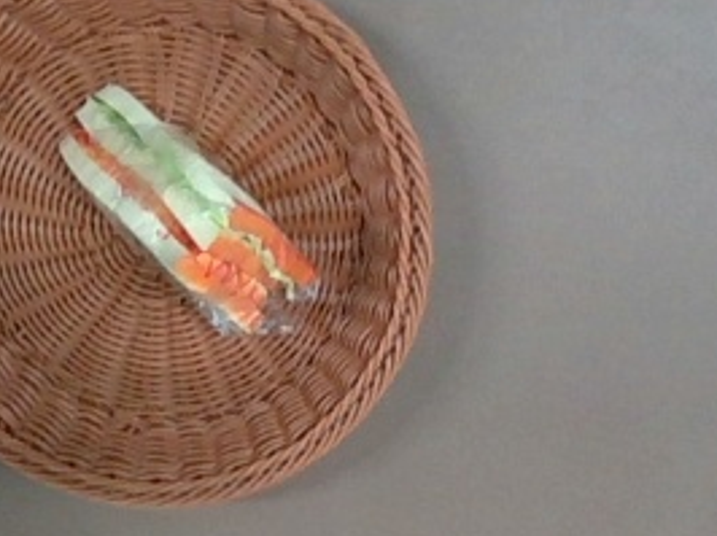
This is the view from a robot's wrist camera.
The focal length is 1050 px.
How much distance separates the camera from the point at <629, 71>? 58.3 centimeters, roughly.
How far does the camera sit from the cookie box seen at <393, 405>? This photo doesn't show any cookie box.
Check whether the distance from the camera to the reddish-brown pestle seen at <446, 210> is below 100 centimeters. No reddish-brown pestle in view, so I can't say.
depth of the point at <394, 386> 60.3 centimeters from the camera.
